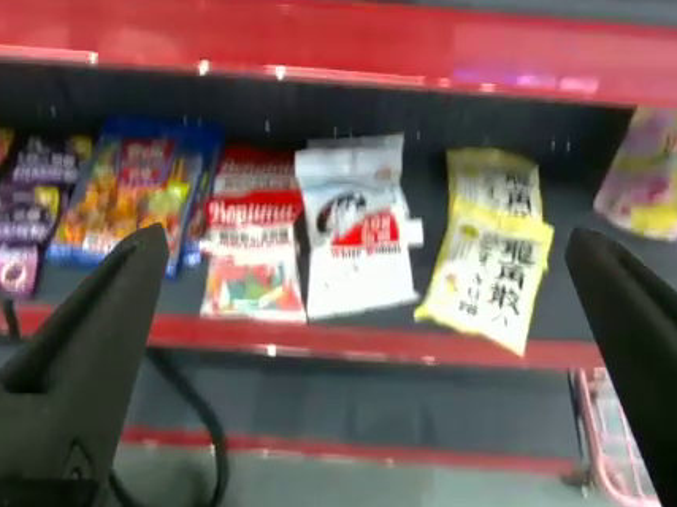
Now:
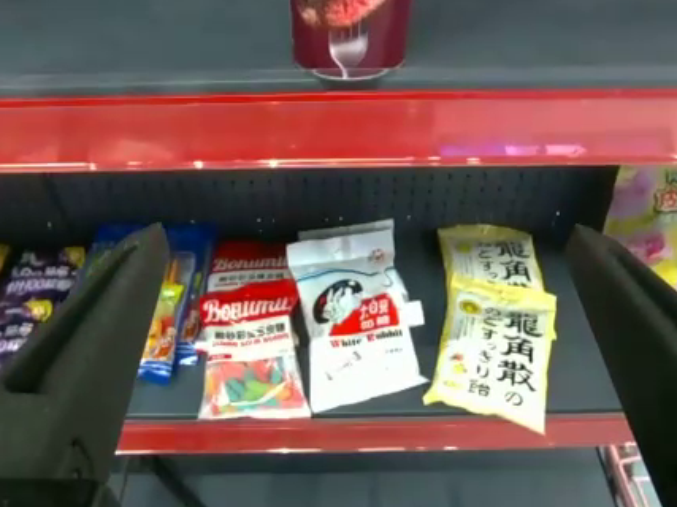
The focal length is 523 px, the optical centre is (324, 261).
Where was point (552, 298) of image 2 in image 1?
[549, 231]
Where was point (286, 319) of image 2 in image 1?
[289, 226]
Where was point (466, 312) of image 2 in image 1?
[465, 235]
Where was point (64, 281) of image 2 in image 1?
[70, 171]
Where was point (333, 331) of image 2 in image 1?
[334, 242]
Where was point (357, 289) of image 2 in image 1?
[361, 203]
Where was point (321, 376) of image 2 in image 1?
[319, 284]
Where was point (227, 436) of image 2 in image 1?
[226, 334]
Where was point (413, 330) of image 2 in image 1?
[411, 248]
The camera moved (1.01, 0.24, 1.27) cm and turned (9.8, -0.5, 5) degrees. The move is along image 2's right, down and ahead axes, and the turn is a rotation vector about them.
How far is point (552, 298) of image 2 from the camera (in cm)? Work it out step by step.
In image 1: (549, 231)
Lens distortion: small
Corrected for the turn = (549, 231) rotated by (-9.8, 0.5, -5) degrees = (555, 301)
Disparity in x = 555 − 552 = 3 px, too small to triangulate
Depth ≈ 66.9 cm
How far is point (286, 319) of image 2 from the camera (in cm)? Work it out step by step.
In image 1: (289, 226)
Lens distortion: small
Corrected for the turn = (289, 226) rotated by (-9.8, 0.5, -5) degrees = (294, 319)
Disparity in x = 294 − 286 = 8 px, too small to triangulate
Depth ≈ 62.0 cm
